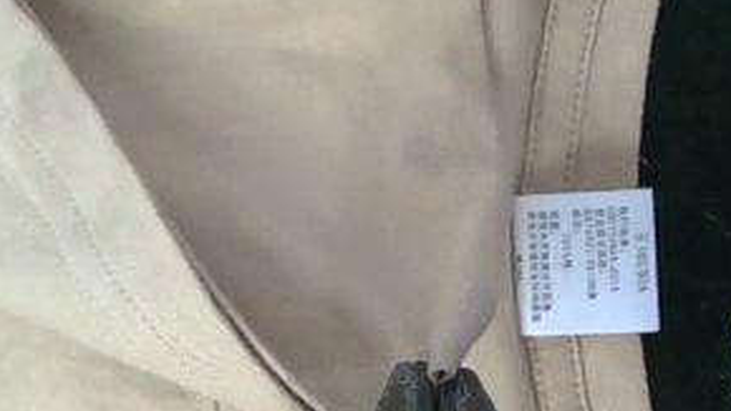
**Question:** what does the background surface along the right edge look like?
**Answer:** It's a plain, very dark surface, close to black.

**Question:** what is distance of the white neck label @ <583, 263> to the camera
No need to be exact.
**Answer:** 20 centimetres

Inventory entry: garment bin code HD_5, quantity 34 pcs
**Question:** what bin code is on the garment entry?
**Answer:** The garment bin code is HD_5.

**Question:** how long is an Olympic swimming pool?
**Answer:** An Olympic swimming pool is 50 metres long.

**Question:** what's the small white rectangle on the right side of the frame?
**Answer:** It's a clothing label with printed text on it.

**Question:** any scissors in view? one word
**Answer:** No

**Question:** To pick up the white neck label @ <583, 263>, how wide is it across? No need to be exact.
**Answer:** 3 centimetres

